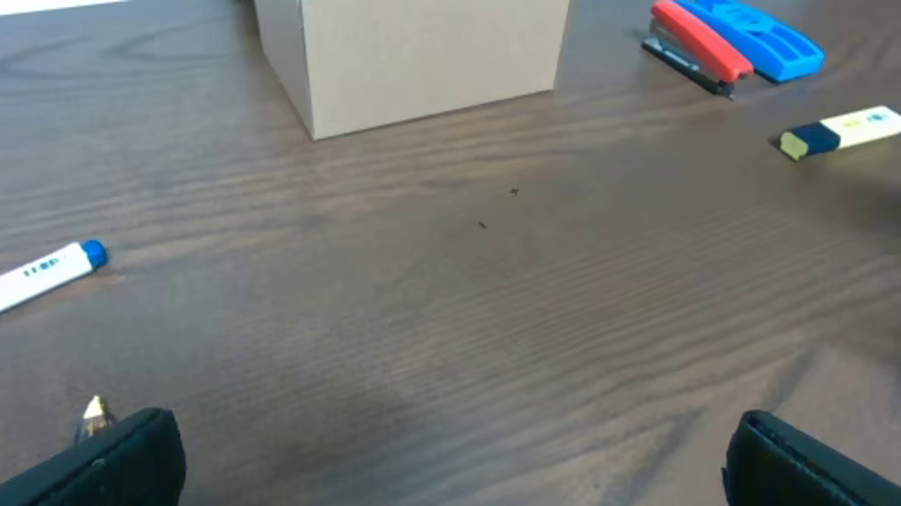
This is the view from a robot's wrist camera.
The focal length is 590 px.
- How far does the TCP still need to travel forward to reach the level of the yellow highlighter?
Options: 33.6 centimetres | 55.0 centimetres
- 33.6 centimetres
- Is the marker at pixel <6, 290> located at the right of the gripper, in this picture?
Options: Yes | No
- No
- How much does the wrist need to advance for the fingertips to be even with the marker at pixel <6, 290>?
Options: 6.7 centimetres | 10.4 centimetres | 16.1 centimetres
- 16.1 centimetres
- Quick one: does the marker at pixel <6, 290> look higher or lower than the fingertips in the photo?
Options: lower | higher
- higher
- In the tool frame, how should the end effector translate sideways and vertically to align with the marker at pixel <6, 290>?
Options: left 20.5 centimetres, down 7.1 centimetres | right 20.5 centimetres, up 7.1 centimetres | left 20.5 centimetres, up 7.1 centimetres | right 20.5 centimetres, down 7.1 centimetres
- left 20.5 centimetres, down 7.1 centimetres
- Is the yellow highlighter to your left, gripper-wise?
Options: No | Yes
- No
